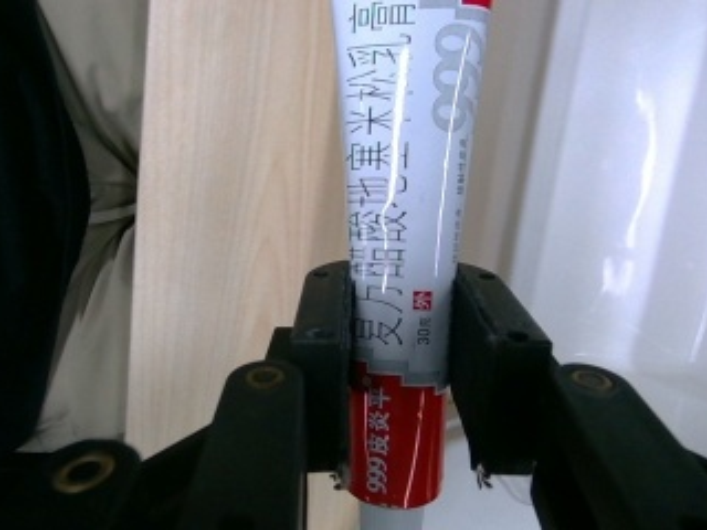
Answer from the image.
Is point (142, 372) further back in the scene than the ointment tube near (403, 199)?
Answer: yep
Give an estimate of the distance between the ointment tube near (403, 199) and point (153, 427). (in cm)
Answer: I'd say 23.5cm.
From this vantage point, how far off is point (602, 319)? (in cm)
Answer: I'd estimate 26.8cm.
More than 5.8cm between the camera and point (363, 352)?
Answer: yep
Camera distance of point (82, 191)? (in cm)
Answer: The camera is 31.7cm from point (82, 191).
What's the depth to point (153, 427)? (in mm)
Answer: Looks like 264mm.
